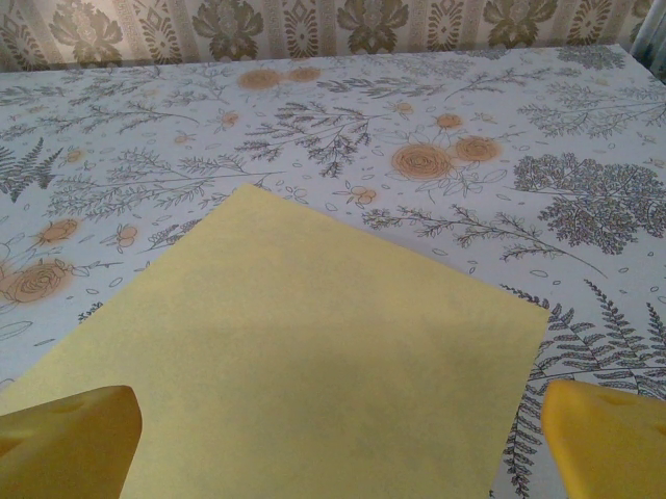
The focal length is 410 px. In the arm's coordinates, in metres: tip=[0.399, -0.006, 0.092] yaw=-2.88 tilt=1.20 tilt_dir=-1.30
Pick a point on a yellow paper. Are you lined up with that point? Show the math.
Yellow paper: pixel (302, 358)
Where the gripper would land, going straight down: (349, 489)
Gap right in the picture ≈ -0.020 m
Gap up in the picture ≈ 0.054 m
Picture right, in the arm's axes = (cos(yaw), sin(yaw)) = (cos(-2.88), sin(-2.88)) = (-0.966, -0.259)
Picture up, in the arm's axes = (-sin(yaw), cos(yaw)) = (0.259, -0.966)
Move = gap right × picture right + gap up × picture up = -0.020 × (-0.966, -0.259) + 0.054 × (0.259, -0.966) = (0.033, -0.047) m
Goal = tip + move = (0.399, -0.006) + (0.033, -0.047) = (0.432, -0.053) m
Length of the move = √(0.033² + (-0.047)²) = 0.057 m
Lined up (within 0.02 m)? 0.057 ≥ 0.02, so no
